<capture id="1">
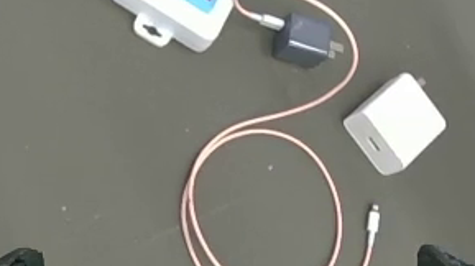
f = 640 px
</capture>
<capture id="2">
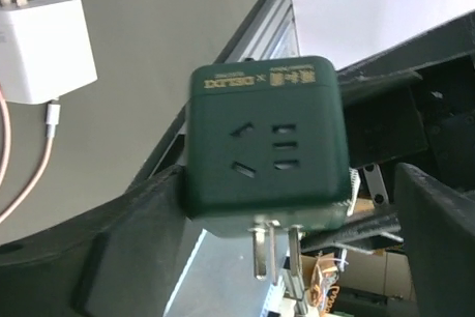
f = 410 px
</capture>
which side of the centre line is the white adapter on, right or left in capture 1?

Right

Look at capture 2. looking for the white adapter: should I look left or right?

Left

